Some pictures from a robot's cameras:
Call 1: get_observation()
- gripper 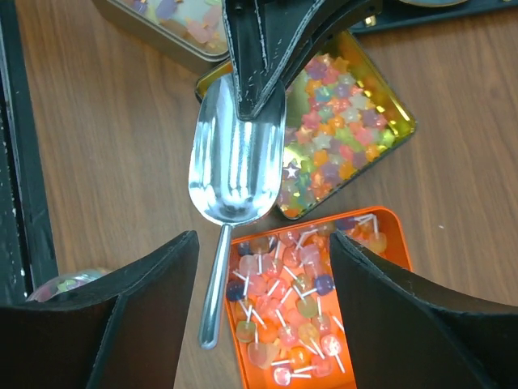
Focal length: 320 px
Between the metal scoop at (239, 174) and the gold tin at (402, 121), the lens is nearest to the metal scoop.
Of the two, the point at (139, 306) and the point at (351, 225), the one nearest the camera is the point at (139, 306).
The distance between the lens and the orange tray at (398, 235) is 31.6 cm.
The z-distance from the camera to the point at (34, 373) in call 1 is 4.9 cm.
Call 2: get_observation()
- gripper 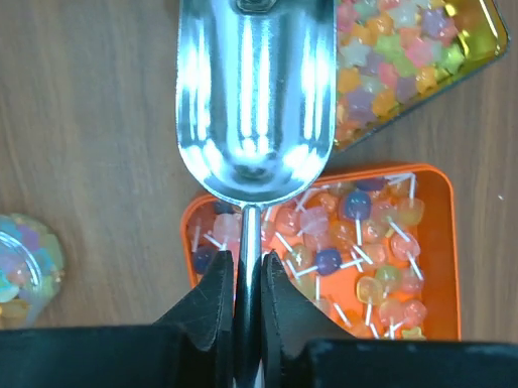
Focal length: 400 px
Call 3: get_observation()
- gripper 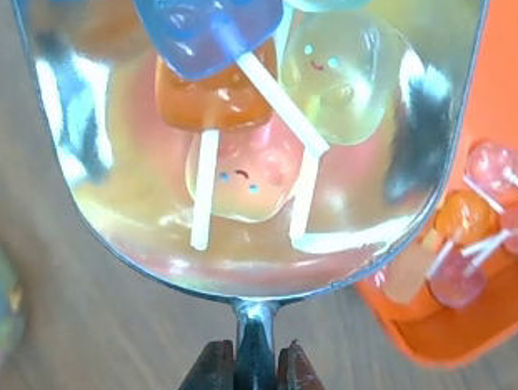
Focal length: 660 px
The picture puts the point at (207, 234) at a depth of 11.2 cm.
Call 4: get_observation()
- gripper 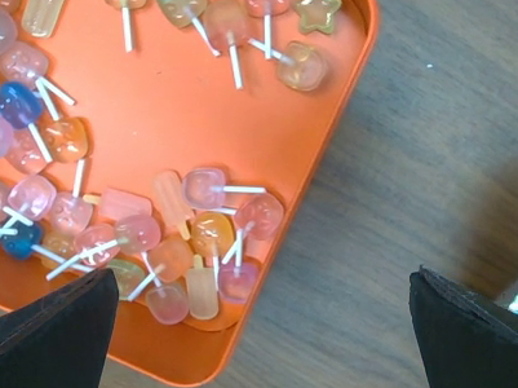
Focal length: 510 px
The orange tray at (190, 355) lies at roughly 24.5 cm from the camera.
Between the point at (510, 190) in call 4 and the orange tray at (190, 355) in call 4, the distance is 17.4 cm.
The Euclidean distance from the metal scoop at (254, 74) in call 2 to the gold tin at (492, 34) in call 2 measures 24.4 cm.
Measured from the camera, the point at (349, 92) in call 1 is 36.4 cm away.
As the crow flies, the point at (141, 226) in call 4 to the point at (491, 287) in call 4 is 18.0 cm.
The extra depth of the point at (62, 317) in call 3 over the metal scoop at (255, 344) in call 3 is 17.8 cm.
